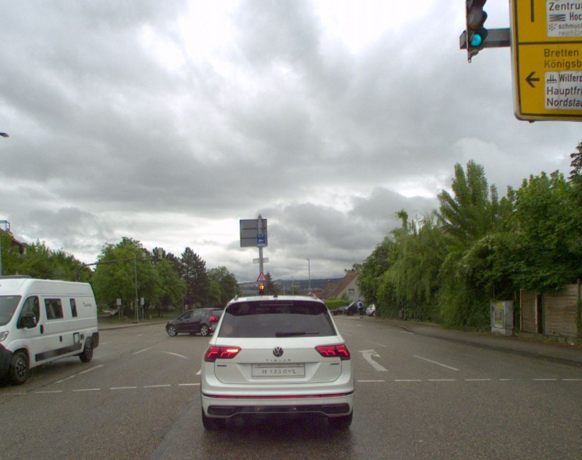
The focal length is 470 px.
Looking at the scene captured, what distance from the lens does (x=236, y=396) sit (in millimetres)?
4750

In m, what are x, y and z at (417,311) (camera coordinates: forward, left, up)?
(36.45, -9.77, -6.37)

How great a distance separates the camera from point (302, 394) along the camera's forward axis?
4716 mm

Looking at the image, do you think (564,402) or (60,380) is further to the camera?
(60,380)

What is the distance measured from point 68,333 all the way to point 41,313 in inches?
75.5

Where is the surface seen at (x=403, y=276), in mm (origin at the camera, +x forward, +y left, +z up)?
(31953, -7534, -3181)

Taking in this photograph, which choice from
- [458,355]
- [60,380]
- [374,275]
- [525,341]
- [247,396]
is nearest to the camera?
[247,396]

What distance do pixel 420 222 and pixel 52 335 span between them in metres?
27.0

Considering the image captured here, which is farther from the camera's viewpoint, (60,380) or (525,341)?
(525,341)

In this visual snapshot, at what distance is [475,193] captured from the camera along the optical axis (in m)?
23.2

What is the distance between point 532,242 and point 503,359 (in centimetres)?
730

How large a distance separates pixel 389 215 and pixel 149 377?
3315 cm

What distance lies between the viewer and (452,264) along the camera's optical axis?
897 inches

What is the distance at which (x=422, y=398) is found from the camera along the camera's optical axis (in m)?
7.31

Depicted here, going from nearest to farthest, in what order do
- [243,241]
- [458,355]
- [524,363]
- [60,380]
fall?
[60,380] → [524,363] → [458,355] → [243,241]

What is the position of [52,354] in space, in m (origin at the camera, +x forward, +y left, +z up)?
(11.36, 6.12, -3.12)

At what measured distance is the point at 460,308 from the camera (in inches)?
904

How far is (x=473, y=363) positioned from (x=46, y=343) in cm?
1062

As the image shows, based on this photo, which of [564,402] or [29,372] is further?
[29,372]

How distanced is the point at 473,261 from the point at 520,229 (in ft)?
14.0

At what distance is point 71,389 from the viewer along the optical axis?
8713mm

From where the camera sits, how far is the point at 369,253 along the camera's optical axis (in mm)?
47828

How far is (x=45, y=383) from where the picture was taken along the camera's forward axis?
947 centimetres
